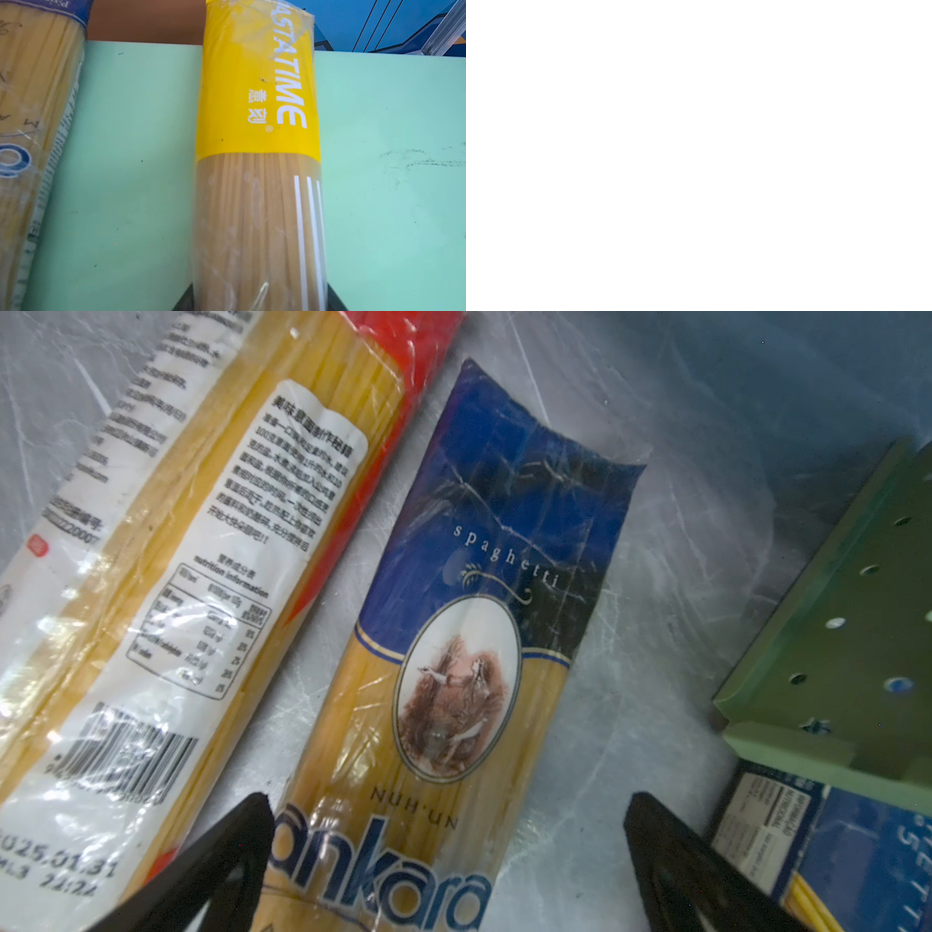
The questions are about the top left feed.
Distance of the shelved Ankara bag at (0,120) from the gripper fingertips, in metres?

0.150 m

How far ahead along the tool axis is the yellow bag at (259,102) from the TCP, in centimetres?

6.4 cm

